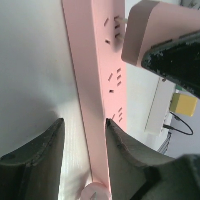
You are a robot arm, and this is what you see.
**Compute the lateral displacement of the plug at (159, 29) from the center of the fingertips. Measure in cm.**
right 4.7

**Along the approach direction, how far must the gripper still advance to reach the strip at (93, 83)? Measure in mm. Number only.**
21

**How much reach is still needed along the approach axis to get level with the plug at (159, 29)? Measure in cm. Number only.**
2.4

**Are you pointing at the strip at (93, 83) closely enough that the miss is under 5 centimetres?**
yes

